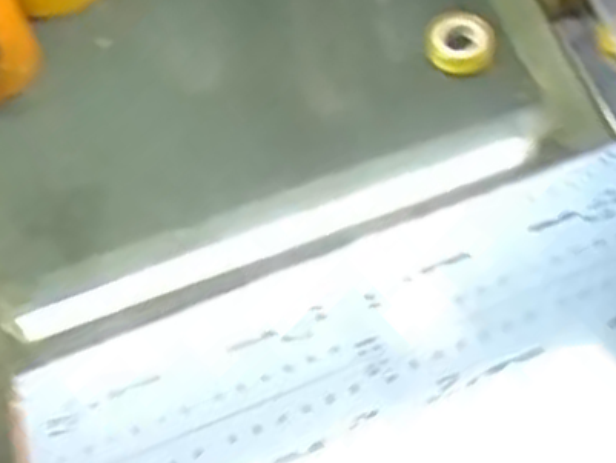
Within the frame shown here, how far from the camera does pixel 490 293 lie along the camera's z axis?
69.6cm

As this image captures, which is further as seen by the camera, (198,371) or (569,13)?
(569,13)

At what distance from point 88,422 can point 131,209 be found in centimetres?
20.1

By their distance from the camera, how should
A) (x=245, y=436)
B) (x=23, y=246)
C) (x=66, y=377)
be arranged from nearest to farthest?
(x=245, y=436), (x=66, y=377), (x=23, y=246)

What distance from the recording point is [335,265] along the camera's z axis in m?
0.755

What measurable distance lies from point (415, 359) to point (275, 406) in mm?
88

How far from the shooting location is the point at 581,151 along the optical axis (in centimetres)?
79.1

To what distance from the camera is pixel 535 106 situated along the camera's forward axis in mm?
810

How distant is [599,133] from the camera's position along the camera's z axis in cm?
79.0

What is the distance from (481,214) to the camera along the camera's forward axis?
74.7cm

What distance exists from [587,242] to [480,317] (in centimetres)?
8.7

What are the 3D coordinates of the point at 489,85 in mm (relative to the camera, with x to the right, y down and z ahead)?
(135, -108, 822)

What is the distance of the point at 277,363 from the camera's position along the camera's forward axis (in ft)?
2.231

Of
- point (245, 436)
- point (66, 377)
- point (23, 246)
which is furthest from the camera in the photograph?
point (23, 246)

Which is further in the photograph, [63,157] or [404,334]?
[63,157]

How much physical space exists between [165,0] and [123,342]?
33.6 centimetres

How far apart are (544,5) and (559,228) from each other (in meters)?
0.214

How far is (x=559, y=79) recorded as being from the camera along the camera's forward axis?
2.650ft

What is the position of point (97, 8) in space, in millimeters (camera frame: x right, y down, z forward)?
(-175, -186, 944)

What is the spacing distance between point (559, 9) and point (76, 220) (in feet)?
1.296

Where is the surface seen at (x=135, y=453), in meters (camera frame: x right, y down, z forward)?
(-0.100, 0.129, 0.641)

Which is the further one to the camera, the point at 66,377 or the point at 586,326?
the point at 66,377

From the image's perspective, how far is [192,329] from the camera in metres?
0.731
